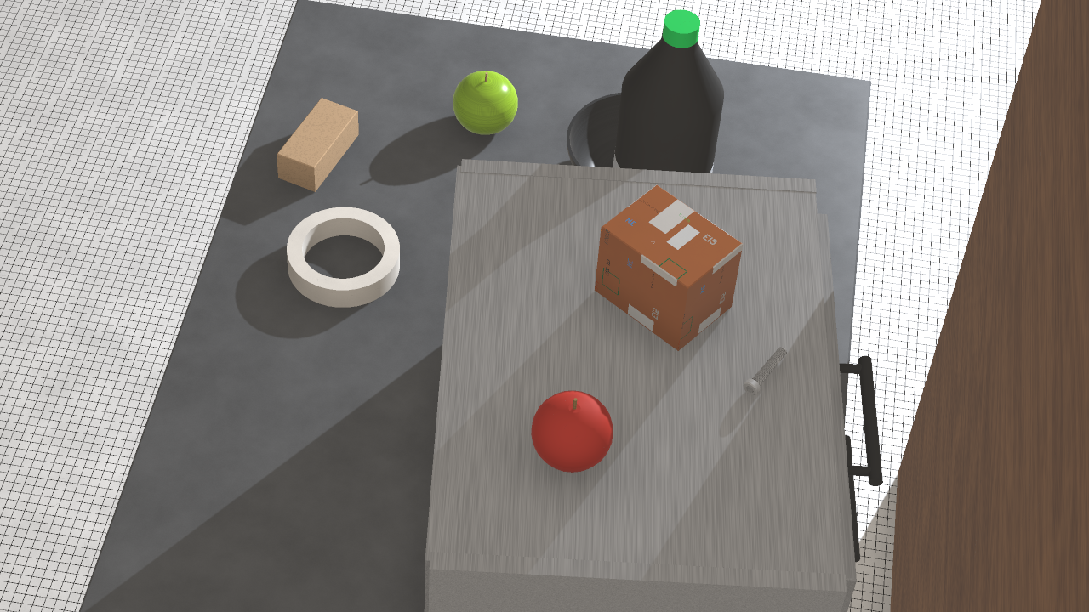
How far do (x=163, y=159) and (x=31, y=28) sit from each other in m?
0.347

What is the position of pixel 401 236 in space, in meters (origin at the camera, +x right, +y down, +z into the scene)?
(-0.135, -0.066, 1.979)

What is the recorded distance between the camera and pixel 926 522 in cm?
231.3

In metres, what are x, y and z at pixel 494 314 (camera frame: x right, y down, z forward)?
(-0.039, 0.006, 1.626)

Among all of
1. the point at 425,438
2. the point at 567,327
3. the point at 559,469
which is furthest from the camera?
the point at 425,438

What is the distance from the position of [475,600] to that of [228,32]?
179.6cm

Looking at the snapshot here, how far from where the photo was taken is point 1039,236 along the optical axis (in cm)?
186.1

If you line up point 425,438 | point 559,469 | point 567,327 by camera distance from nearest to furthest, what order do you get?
1. point 559,469
2. point 567,327
3. point 425,438

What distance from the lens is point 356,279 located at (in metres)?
1.909

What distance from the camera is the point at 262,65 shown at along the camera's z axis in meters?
3.086

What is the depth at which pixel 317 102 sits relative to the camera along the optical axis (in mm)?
2044

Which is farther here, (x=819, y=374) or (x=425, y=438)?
(x=425, y=438)

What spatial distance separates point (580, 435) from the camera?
1.491 m

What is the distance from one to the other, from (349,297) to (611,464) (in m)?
0.453

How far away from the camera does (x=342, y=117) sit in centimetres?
203.1

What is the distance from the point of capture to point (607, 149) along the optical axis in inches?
81.05

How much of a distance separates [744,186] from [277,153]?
499 mm

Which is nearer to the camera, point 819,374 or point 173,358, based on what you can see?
point 819,374

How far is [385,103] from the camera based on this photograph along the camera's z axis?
2.097m

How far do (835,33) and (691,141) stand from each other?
1.481m

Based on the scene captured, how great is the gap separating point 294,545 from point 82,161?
4.384ft

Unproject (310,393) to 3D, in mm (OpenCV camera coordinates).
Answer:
(-207, 78, 1850)
